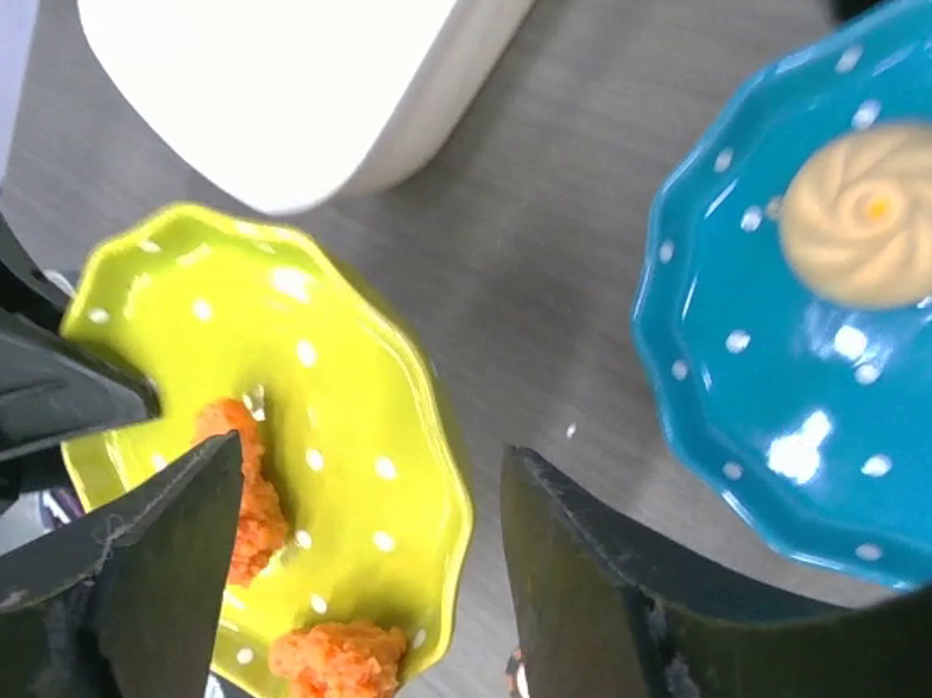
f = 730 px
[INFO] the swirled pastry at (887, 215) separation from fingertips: 18.3 cm
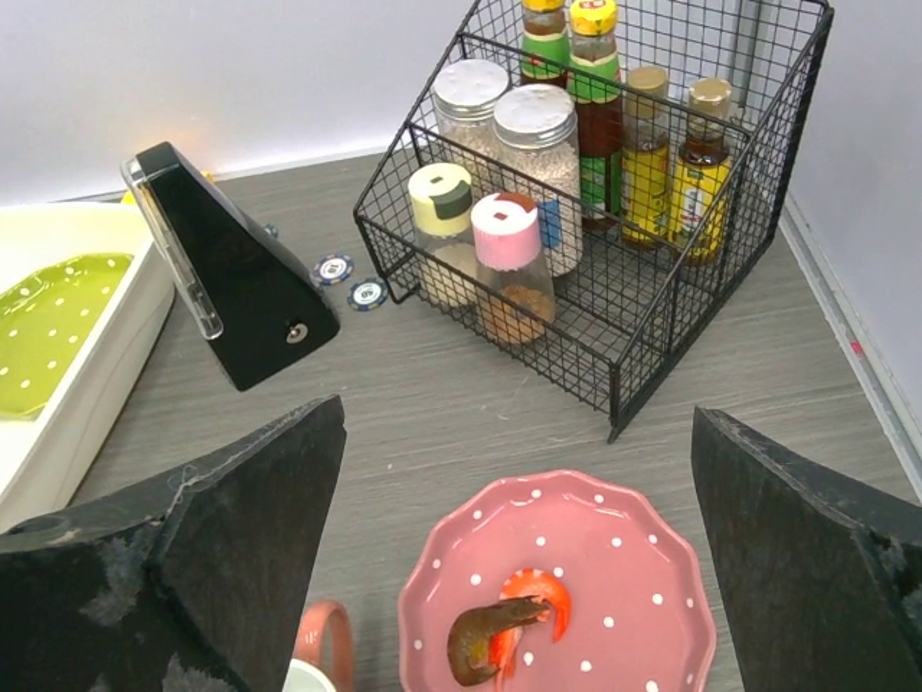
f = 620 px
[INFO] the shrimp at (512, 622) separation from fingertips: 27.4 cm
